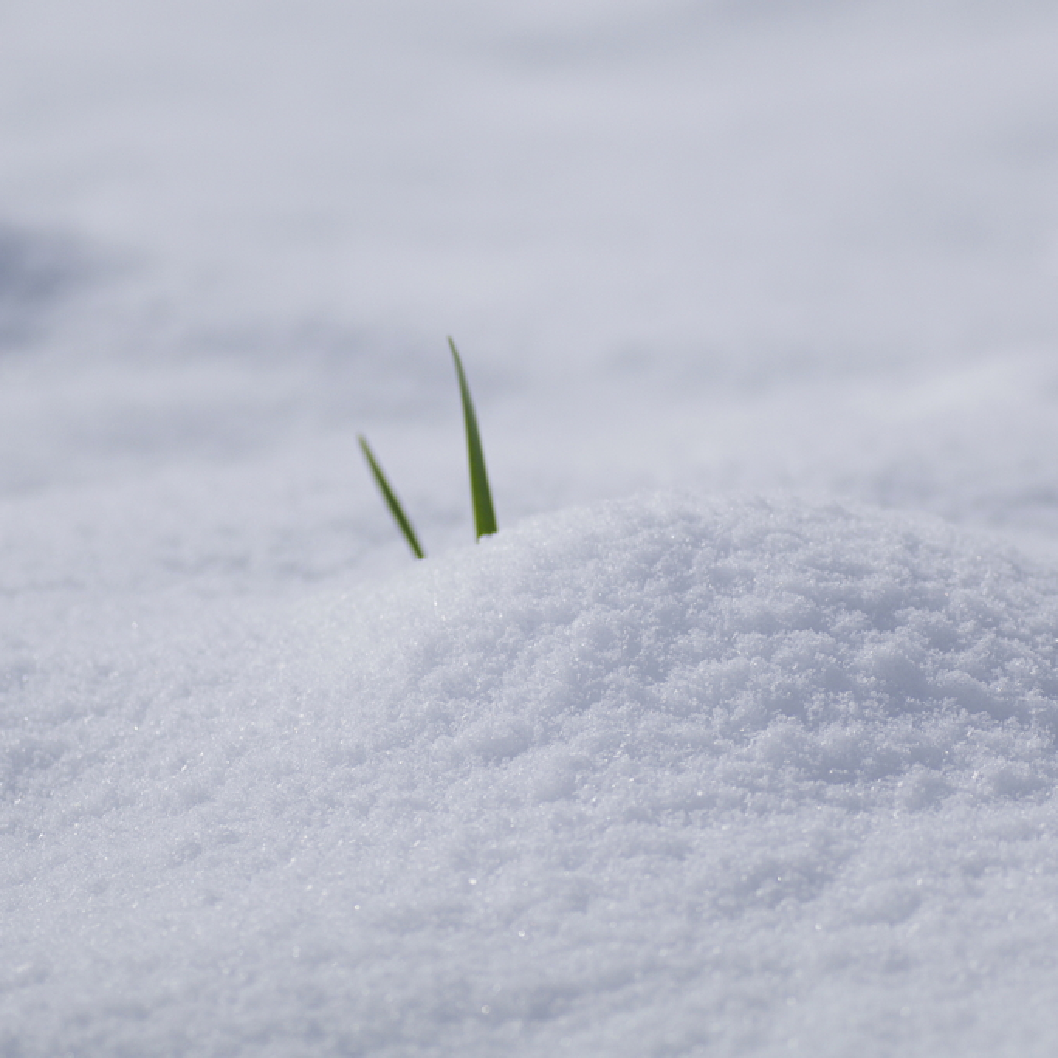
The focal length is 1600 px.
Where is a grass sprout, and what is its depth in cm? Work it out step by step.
Location: (474, 471)
Endpoints: (420, 556), (453, 340)
Span in pixels = sqrt((453 - 420)**2 + (556 - 340)**2) = 219 px
Actual span ~ 3.9 cm
Depth = focal length * actual span / span in pixels = 1600 * 3.9 / 219 = 28.5 cm
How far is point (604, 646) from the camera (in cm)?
22.7
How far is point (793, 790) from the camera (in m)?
0.208
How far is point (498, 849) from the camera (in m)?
0.199
